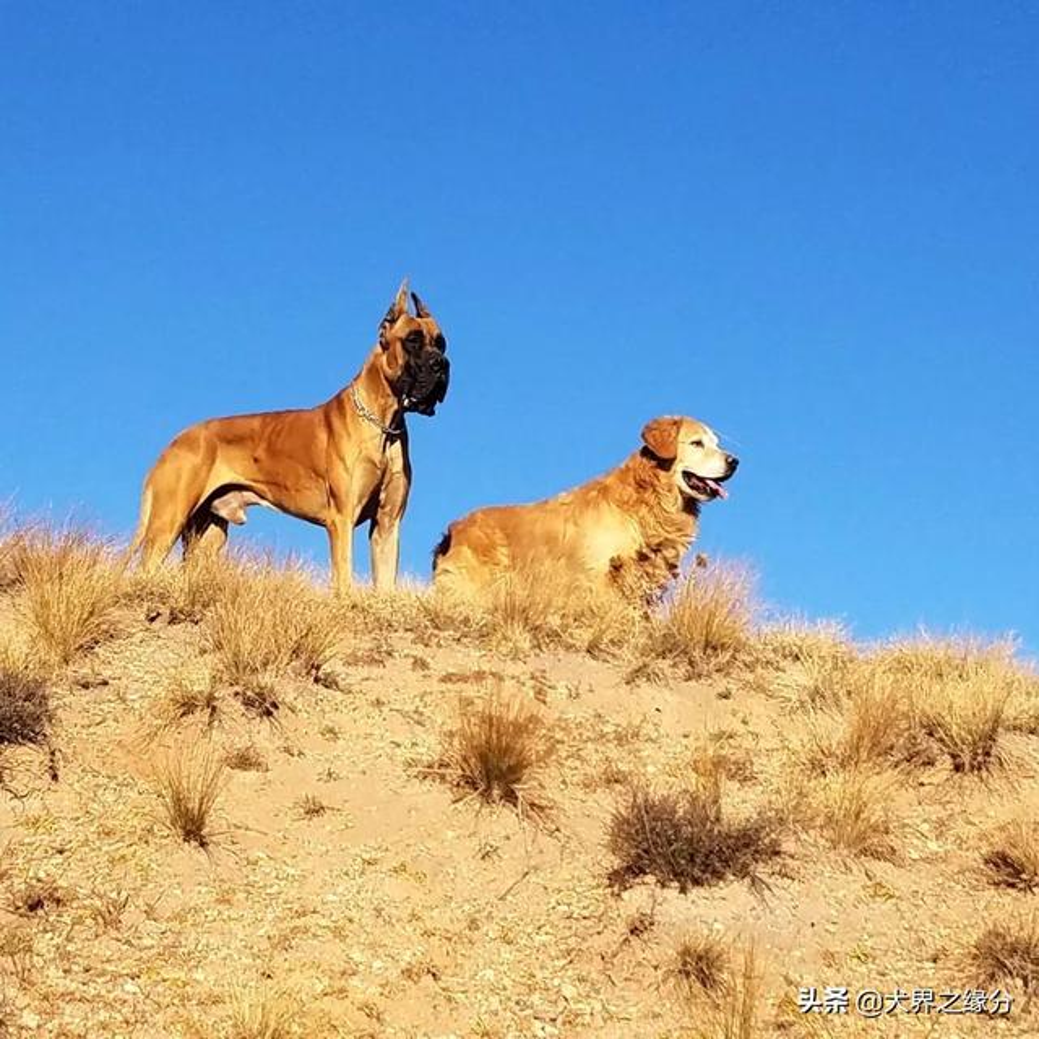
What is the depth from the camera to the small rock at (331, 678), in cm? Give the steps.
Edges: (313, 674), (347, 688)
Real size across the view ≈ 25.3 cm
Apparent size = √((347 - 313)² + (688 - 674)²) = 37 px
Focal length ≈ 1620 px
Depth = focal length × real size / apparent size = 1620 × 25.3 / 37 = 1107.7 cm
